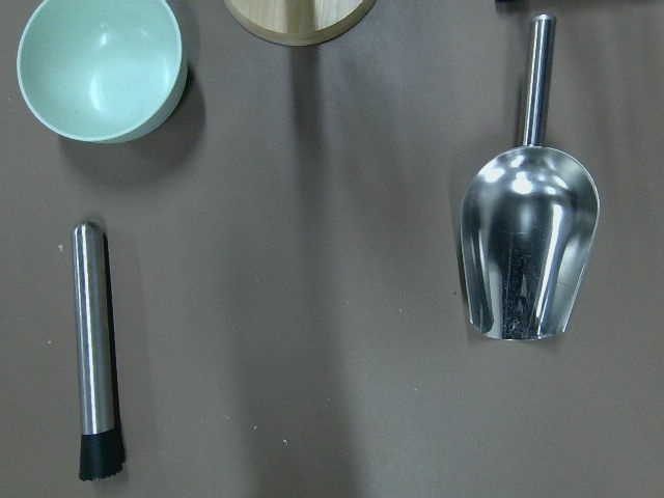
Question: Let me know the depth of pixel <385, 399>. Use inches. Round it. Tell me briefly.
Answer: Roughly 15 inches.

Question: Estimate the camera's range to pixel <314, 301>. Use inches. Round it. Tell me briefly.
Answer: 15 inches from the camera.

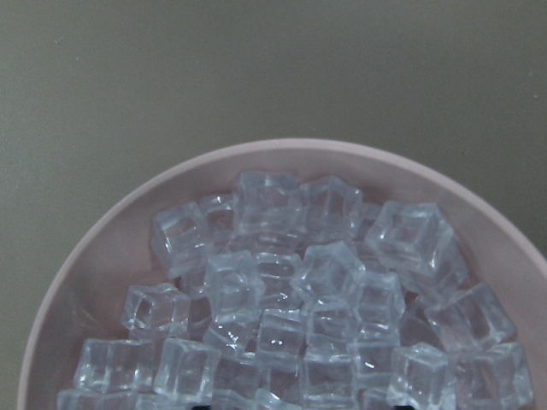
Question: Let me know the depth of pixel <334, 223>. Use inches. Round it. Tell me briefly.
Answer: Roughly 7 inches.

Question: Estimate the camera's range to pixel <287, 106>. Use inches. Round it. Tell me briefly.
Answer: 9 inches from the camera.

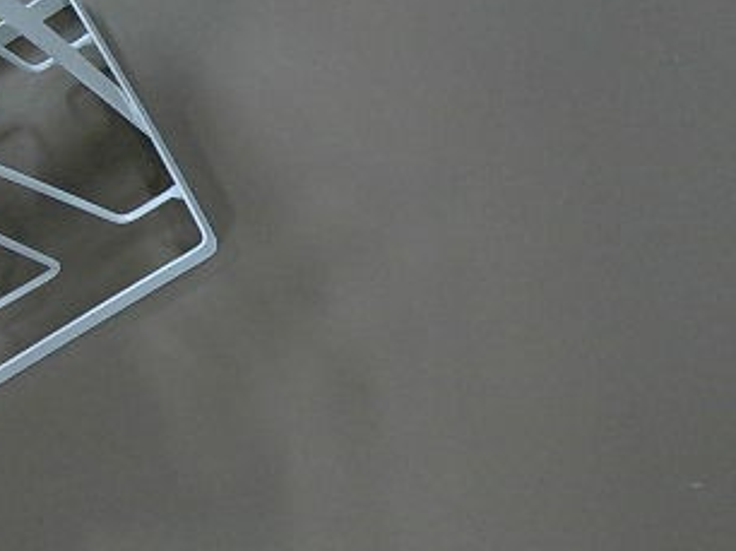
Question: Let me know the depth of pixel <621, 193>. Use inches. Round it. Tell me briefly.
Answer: Roughly 17 inches.

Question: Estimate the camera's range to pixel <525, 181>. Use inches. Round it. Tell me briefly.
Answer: 17 inches from the camera.

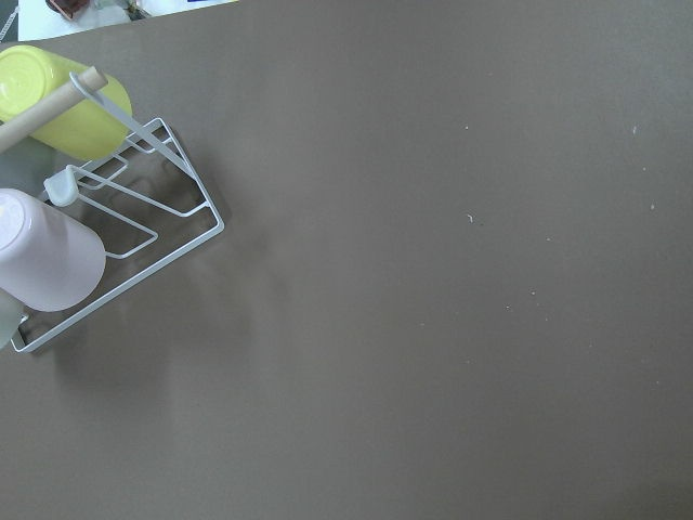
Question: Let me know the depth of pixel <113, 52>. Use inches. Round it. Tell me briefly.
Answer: Roughly 21 inches.

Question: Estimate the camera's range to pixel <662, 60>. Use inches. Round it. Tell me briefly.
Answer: 18 inches from the camera.

